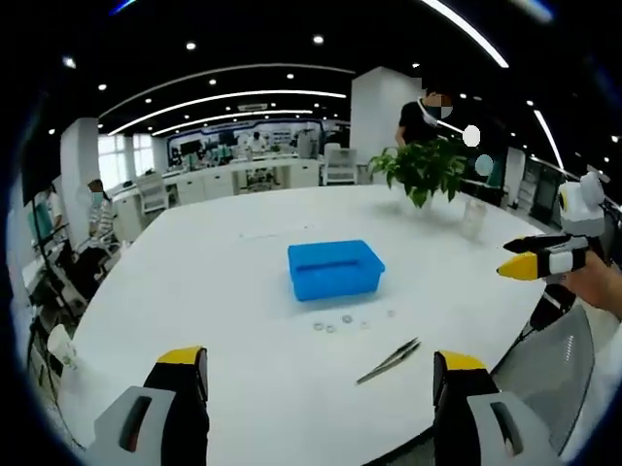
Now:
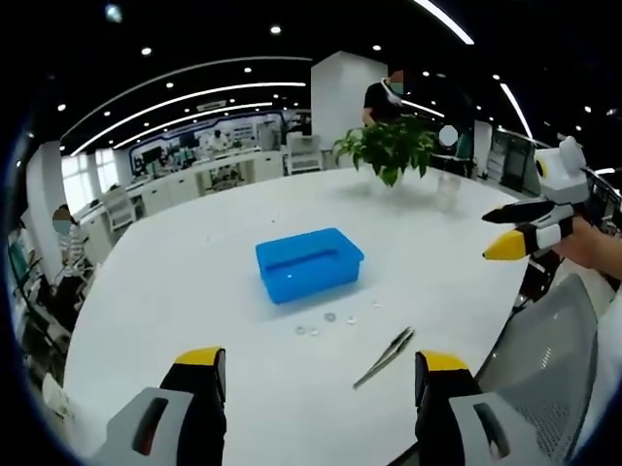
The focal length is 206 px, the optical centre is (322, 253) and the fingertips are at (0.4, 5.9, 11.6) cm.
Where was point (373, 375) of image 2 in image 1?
[376, 375]
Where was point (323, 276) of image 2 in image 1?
[346, 282]
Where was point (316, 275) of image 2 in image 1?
[340, 280]
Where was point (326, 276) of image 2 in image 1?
[348, 282]
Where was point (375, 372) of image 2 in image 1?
[378, 373]
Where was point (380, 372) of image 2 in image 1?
[383, 374]
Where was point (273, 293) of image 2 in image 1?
[299, 291]
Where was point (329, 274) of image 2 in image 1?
[352, 281]
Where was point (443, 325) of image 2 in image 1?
[450, 341]
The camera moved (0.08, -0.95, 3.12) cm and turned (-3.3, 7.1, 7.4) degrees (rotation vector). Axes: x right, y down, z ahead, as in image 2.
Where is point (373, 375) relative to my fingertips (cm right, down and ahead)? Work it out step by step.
In image 1: (376, 375)
Lens distortion: large, but it has little effect on this depth
Without the rotation = (376, 375) rotated by (3.3, -7.1, -7.4) degrees = (362, 351)
Parallax in y = 351 - 375 = -24 px
Pixels from centre = 351 - 253 = 98 px
Depth = (focal length * move down - pixels from centre * move ahead) / parallax = (206 * (-0.95) - 98 * 3.12) / (-24) = (-195.7 - 305.76) / (-24) = -501.46 / (-24) = 20.9 cm
Right of the camera ≈ 6.0 cm
Down from the camera ≈ 14.5 cm
From the fingertips = (right, down, depth) - fingertips = (6.0, 14.5, 20.9) - (0.4, 5.9, 11.6) = (5.6, 8.6, 9.3) cm
Between the fingers? no
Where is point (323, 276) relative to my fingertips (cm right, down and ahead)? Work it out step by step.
In image 1: (346, 282)
Lens distortion: small
Without the rotation = (346, 282) rotated by (3.3, -7.1, -7.4) degrees = (323, 268)
Parallax in y = 268 - 276 = -8 px, too small to triangulate
Estimated depth ≈ 32.3 cm
Right of the camera = (x - centre x) * depth / focal length = (323 - 322) * 32.3 / 206 = 0.2 cm
Down from the camera = (y - centre y) * depth / focal length = (276 - 253) * 32.3 / 206 = 3.6 cm
From the fingertips = (right, down, depth) - fingertips = (0.2, 3.6, 32.3) - (0.4, 5.9, 11.6) = (-0.2, -2.3, 20.7) cm
Between the fingers? no
